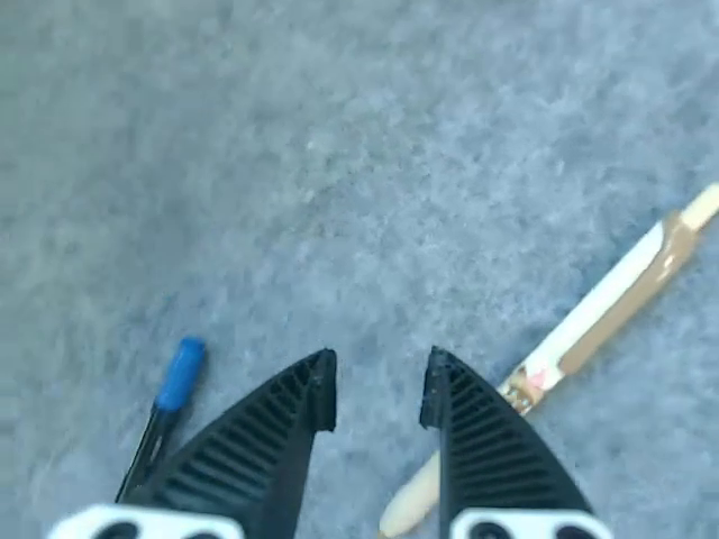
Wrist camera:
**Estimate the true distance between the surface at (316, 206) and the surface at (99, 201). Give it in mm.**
89 millimetres

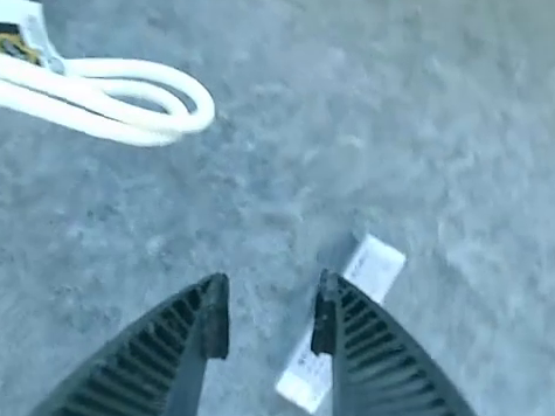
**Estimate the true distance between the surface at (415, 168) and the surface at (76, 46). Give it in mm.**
151 millimetres

